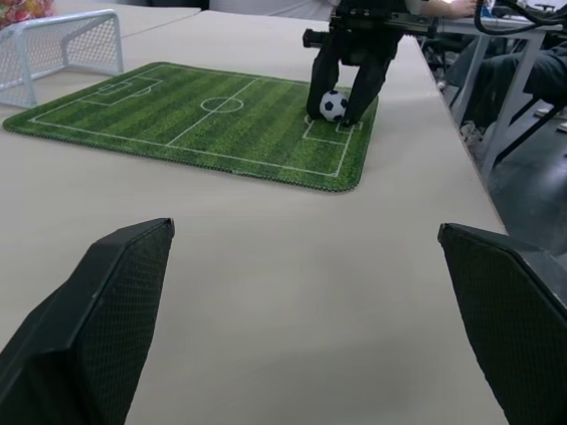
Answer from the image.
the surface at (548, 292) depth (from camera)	6.5 cm
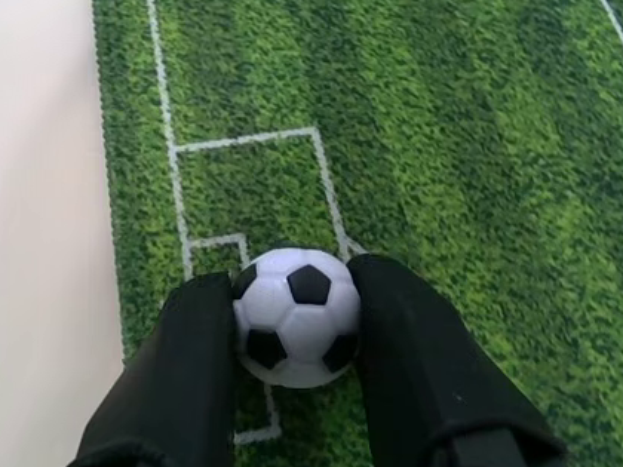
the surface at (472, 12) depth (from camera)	14.0 cm
